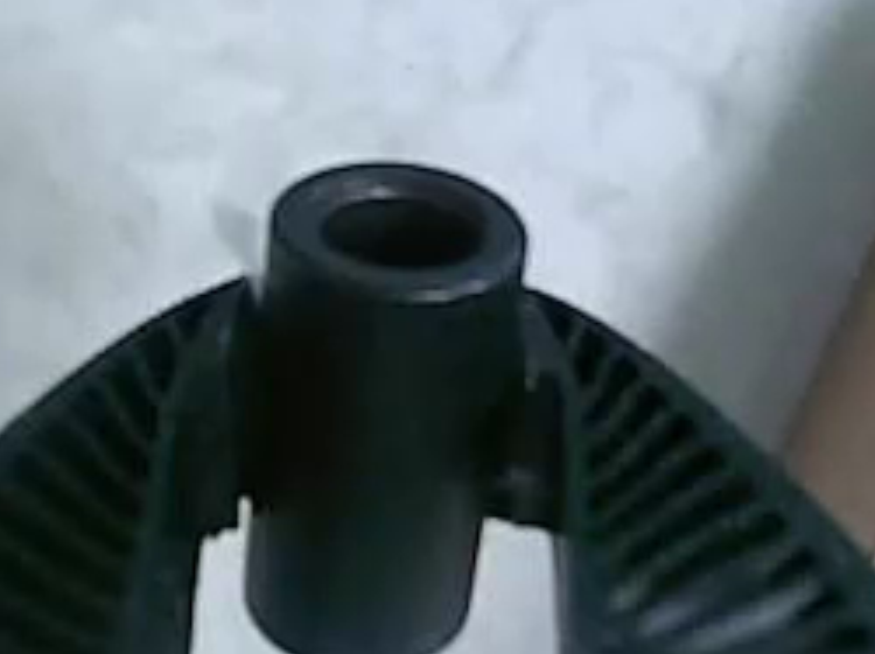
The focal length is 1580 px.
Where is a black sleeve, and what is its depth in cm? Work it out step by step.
Location: (383, 498)
Opposite edges: (239, 417), (561, 417)
Size in pixels = 561 - 239 = 322 px
Real size ≈ 2.7 cm
Distance from the camera = focal length × real size / size in pixels = 1580 × 2.7 / 322 = 13.2 cm
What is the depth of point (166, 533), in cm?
10.5
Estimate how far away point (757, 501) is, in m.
0.106
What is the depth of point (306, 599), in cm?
13.2
